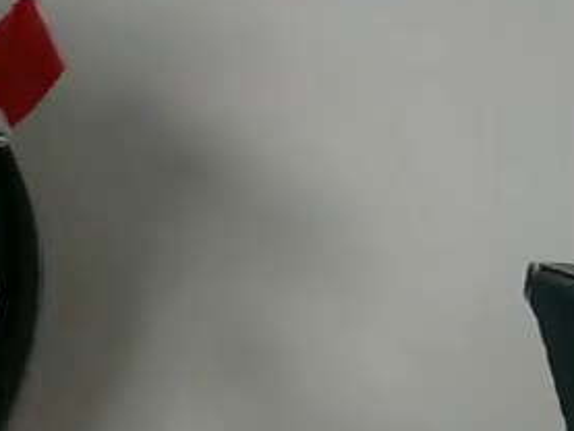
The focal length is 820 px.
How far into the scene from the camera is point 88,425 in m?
0.191

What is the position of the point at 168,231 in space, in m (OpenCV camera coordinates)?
(-0.032, 0.004, 0.219)

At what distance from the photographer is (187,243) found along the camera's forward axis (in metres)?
0.218

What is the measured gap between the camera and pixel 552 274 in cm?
10.6

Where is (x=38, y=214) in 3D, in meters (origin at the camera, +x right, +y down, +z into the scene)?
(-0.066, 0.000, 0.211)

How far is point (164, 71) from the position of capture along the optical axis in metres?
0.244

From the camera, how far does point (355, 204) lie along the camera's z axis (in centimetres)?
23.4

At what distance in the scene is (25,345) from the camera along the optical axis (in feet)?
0.644

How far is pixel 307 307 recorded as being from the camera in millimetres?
215

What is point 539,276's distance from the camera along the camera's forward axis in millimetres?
109

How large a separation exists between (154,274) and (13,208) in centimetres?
4.0

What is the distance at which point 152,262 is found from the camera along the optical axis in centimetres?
21.4

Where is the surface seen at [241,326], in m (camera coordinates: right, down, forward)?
(-0.012, 0.028, 0.210)
